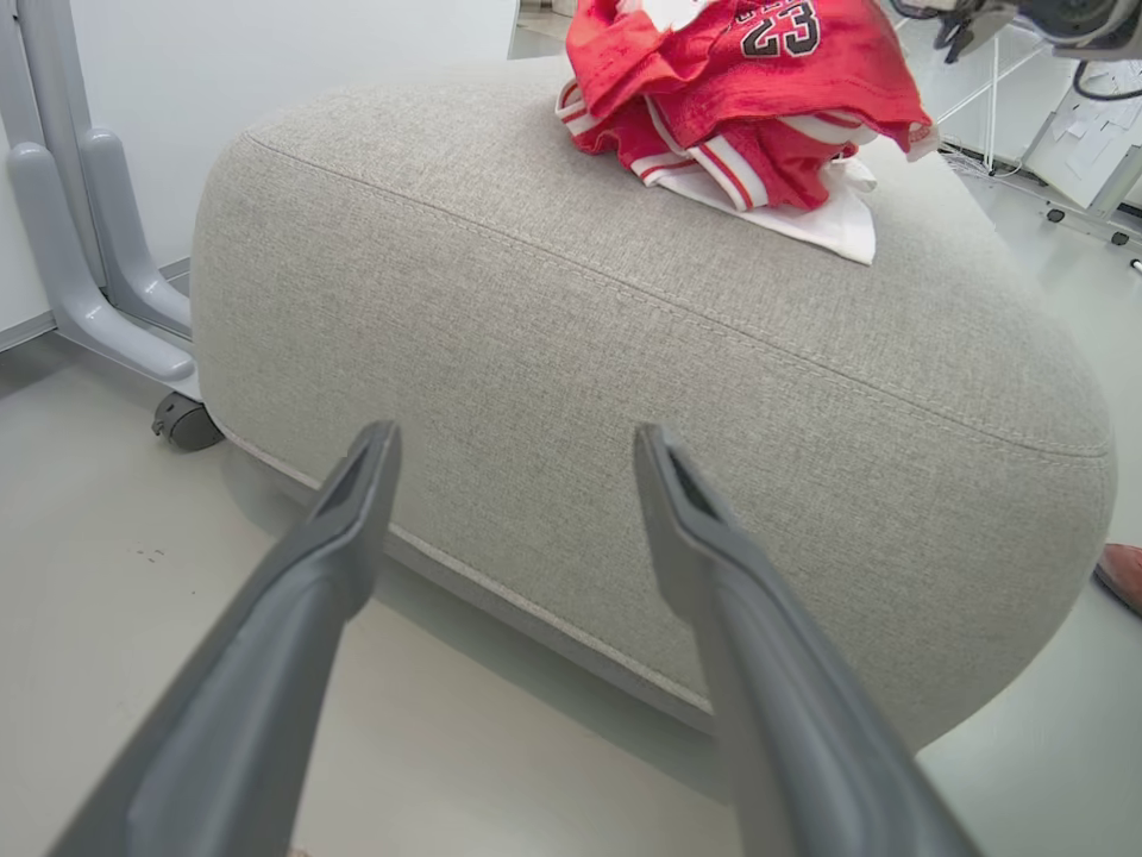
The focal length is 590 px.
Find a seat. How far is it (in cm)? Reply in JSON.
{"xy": [641, 356], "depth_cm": 26.8}
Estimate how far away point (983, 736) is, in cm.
48.2
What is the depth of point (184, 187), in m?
0.637
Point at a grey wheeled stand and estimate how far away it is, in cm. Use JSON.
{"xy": [94, 237], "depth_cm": 55.5}
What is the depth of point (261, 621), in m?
0.066
